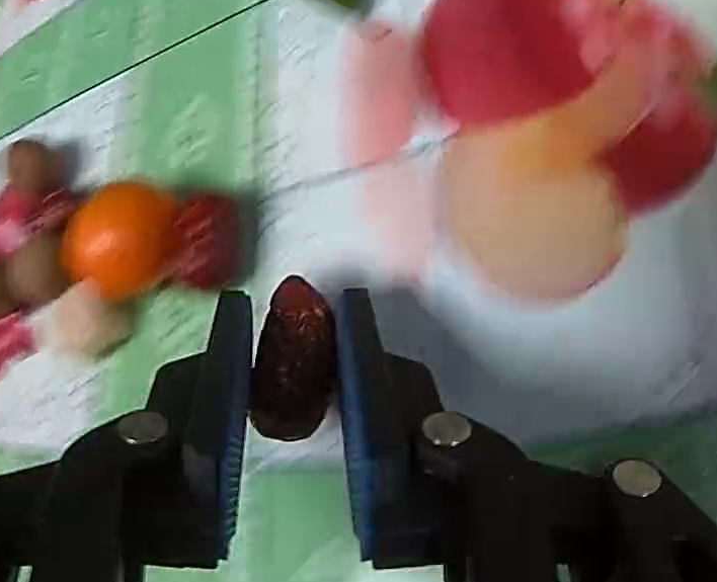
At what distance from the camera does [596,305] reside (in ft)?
0.370

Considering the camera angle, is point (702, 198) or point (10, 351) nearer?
point (702, 198)

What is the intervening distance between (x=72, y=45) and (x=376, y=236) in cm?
17.7

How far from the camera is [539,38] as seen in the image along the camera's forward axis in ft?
0.424

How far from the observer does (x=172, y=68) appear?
0.622ft

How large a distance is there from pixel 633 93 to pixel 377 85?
6.3 centimetres

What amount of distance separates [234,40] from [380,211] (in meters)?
0.081

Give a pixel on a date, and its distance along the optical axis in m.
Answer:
(292,357), 0.117 m

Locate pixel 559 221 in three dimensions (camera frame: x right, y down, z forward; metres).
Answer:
(0.040, -0.013, 0.120)

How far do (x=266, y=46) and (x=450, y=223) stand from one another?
0.082m

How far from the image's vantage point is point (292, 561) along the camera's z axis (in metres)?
0.129

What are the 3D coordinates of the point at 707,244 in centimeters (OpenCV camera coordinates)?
(6.6, -0.5, 10.4)

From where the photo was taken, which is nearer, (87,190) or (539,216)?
(539,216)

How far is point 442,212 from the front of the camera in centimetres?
13.3

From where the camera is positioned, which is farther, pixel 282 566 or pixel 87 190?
pixel 87 190

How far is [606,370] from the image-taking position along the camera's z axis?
10.9 centimetres

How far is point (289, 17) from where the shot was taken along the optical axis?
6.63 inches

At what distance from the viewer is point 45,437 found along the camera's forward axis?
0.176 m
